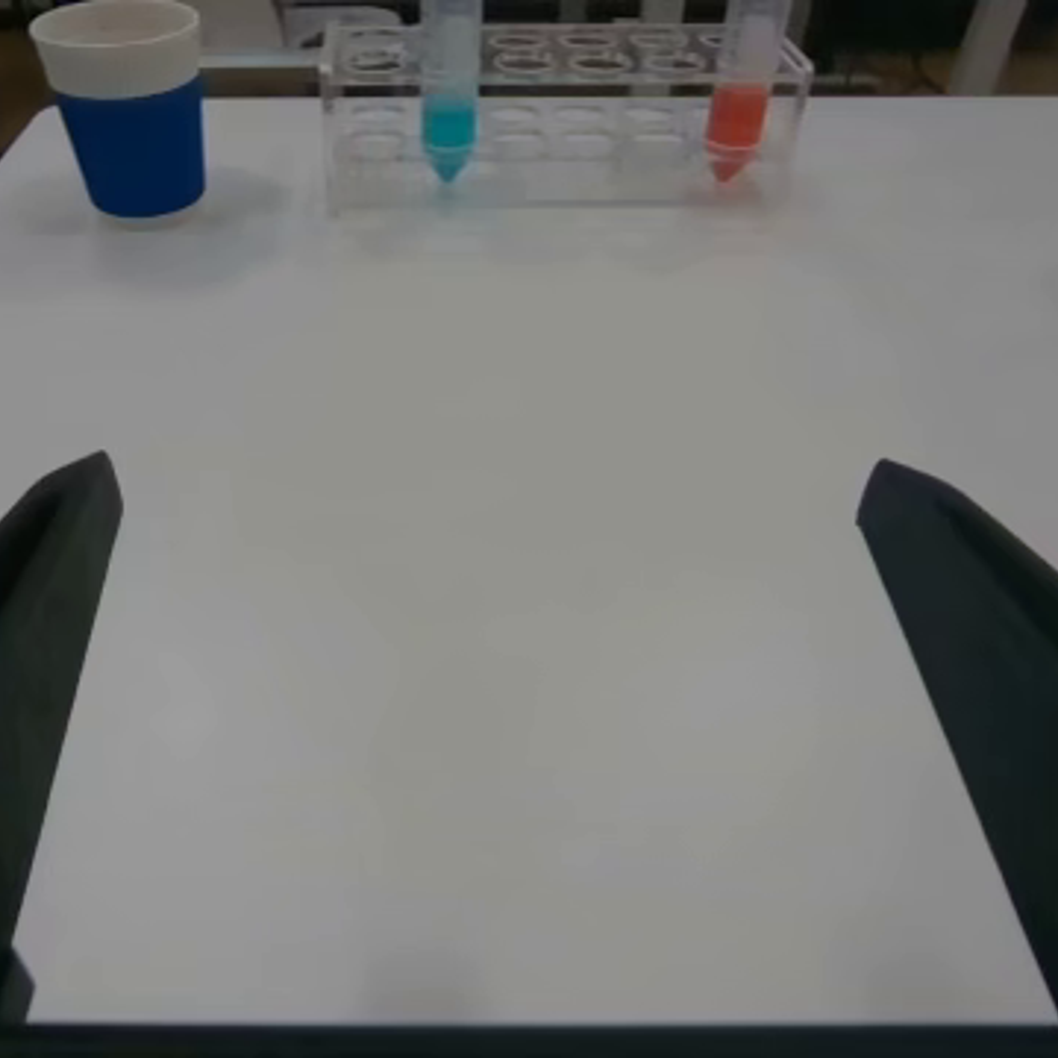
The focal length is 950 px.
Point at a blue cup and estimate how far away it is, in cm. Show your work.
Position in the image: (121, 136)
Endpoints: (63, 112), (201, 107)
Size in the image = sqrt((201 - 63)^2 + (112 - 107)^2) = 138 px
Physical size ≈ 6.5 cm
Distance from the camera = focal length * physical size / size in the image = 950 * 6.5 / 138 = 44.7 cm
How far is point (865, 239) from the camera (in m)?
0.48
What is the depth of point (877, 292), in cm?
44.2
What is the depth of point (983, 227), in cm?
48.9
